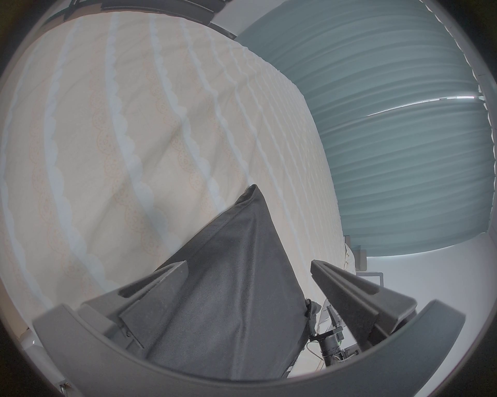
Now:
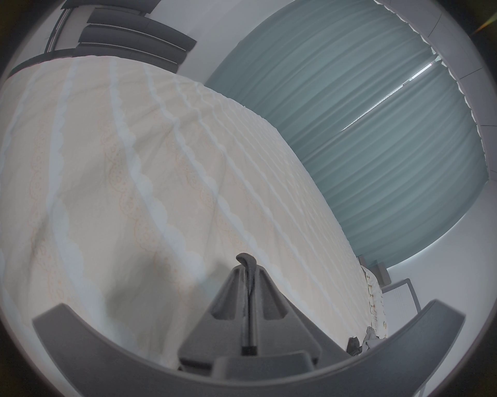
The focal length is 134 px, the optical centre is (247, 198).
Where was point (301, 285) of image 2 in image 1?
[292, 210]
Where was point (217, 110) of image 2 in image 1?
[258, 75]
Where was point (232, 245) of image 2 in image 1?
[261, 166]
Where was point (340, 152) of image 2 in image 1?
[357, 136]
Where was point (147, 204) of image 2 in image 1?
[226, 132]
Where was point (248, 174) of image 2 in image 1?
[274, 130]
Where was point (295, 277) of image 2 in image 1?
[290, 203]
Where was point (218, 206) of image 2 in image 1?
[256, 143]
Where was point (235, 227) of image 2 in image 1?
[263, 158]
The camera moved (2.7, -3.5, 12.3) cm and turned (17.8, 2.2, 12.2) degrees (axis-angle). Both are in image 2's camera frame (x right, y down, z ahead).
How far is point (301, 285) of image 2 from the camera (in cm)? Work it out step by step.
Match in image 1: (292, 210)
Lens distortion: too large to triangulate
Depth ≈ 18.5 cm
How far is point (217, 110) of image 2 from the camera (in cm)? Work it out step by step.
Match in image 1: (258, 75)
Lens distortion: too large to triangulate
Depth ≈ 31.5 cm
